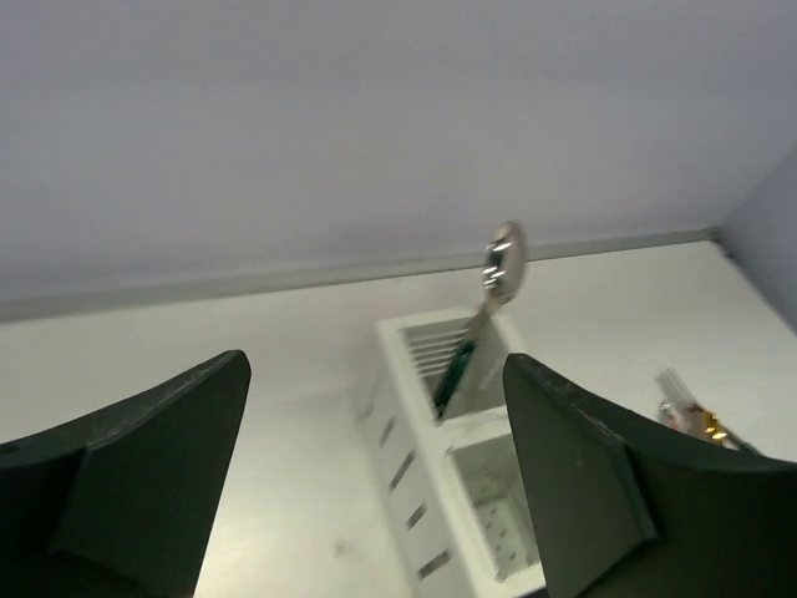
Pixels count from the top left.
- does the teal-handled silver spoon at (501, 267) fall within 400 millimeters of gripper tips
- yep
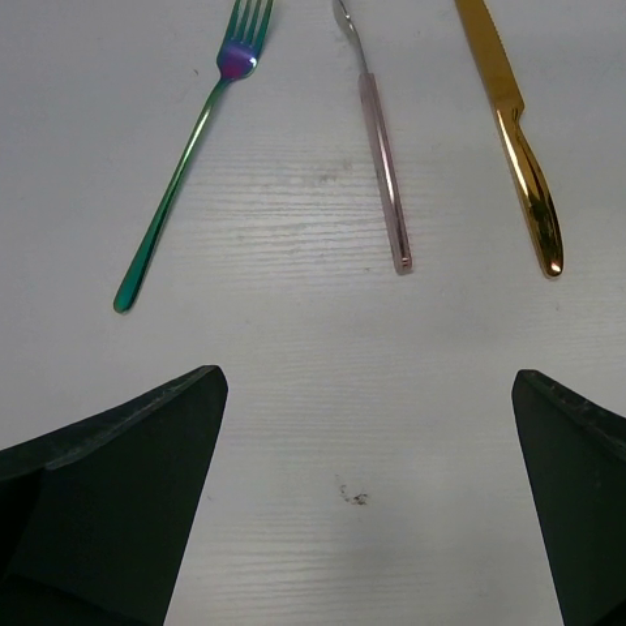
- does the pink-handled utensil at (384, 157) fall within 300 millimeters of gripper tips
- yep
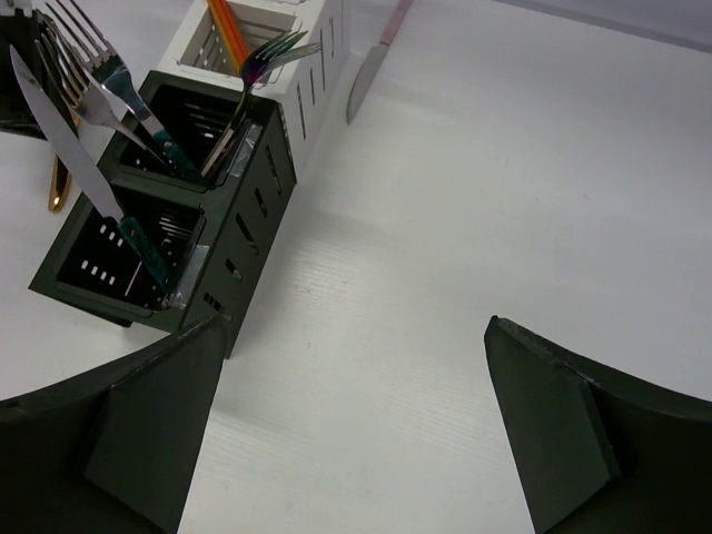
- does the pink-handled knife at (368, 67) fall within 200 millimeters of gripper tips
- nope
